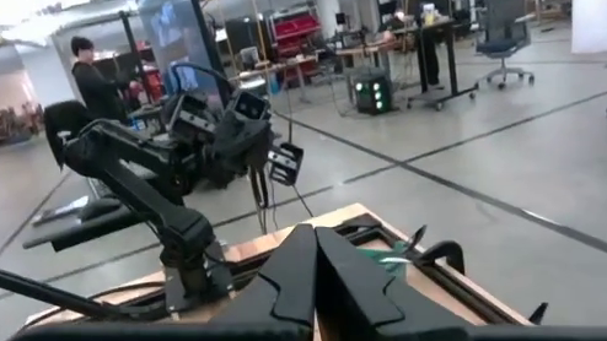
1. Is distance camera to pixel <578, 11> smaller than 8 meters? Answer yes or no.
yes
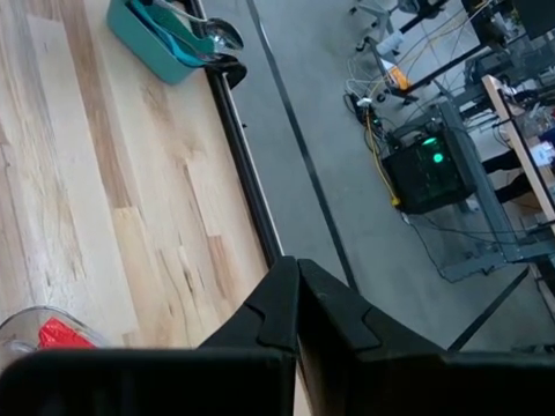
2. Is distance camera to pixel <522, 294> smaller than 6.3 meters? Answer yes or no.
yes
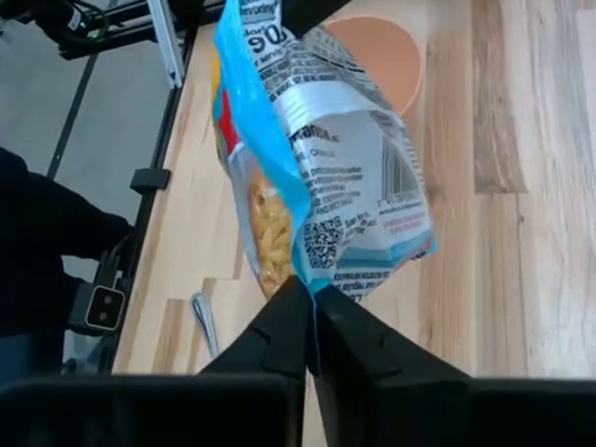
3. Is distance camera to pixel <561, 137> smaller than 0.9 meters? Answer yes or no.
yes
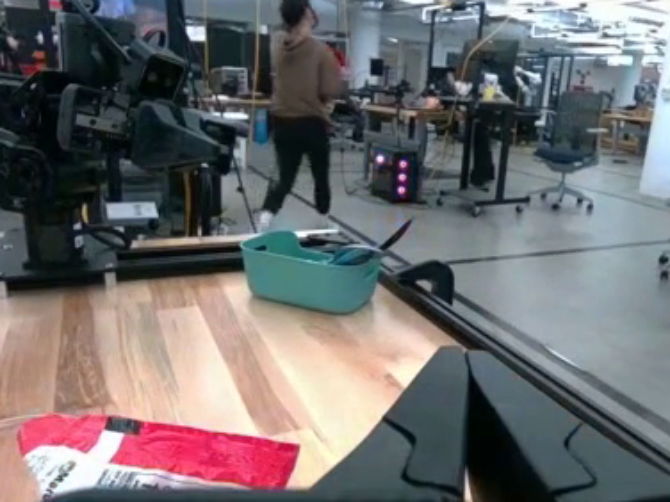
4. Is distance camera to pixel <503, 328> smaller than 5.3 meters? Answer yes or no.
yes
